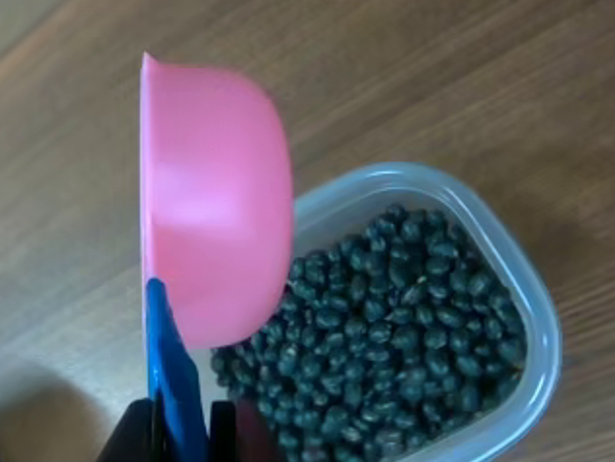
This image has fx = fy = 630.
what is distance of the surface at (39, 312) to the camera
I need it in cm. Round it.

Roughly 42 cm.

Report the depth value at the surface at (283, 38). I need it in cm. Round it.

About 39 cm.

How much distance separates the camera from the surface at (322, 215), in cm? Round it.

Somewhere near 28 cm.

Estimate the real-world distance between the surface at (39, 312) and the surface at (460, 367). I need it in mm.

About 289 mm apart.

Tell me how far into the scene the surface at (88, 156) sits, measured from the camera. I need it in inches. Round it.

Around 17 in.

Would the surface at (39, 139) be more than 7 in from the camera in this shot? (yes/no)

Yes

